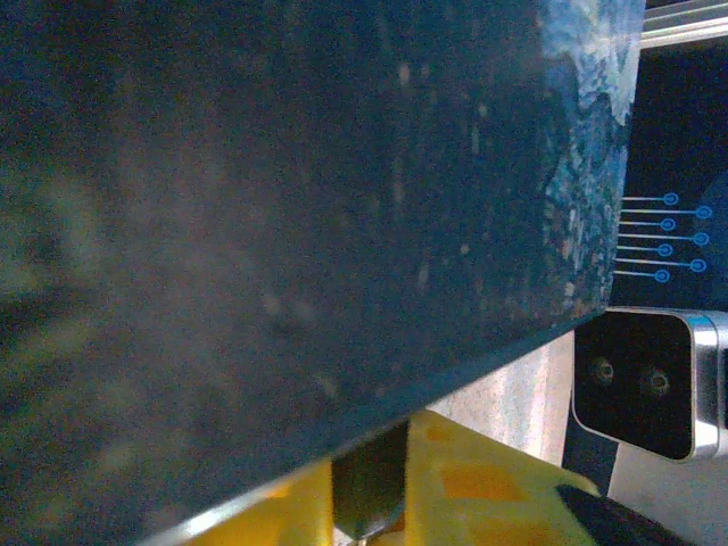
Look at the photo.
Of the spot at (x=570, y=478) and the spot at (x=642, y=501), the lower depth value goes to the spot at (x=570, y=478).
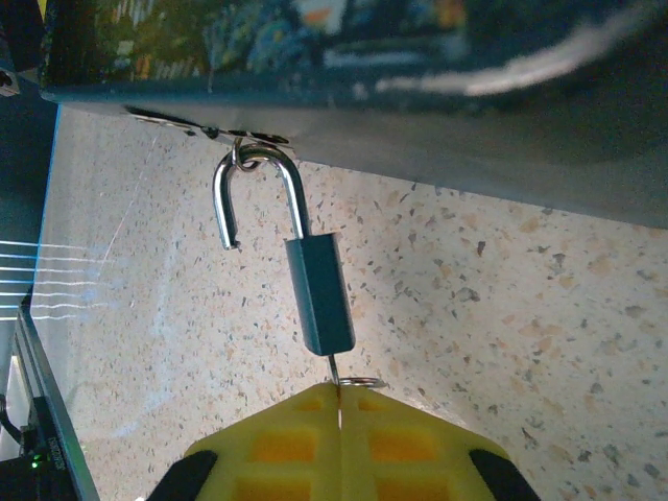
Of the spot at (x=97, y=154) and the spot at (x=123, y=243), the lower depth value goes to the spot at (x=123, y=243).
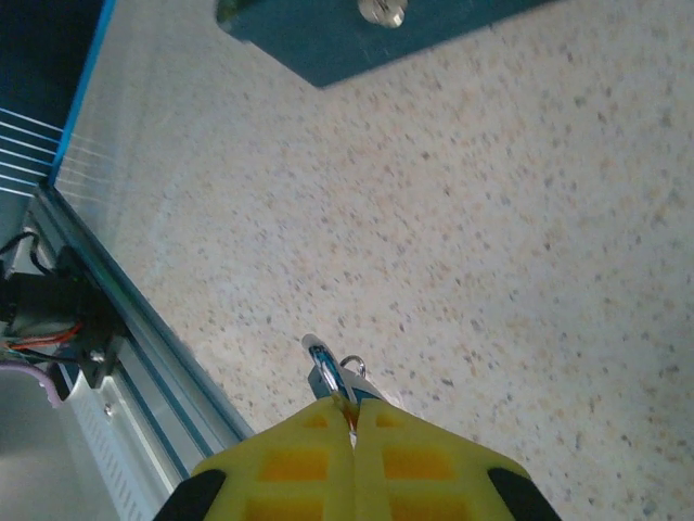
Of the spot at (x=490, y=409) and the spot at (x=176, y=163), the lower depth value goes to the spot at (x=490, y=409).
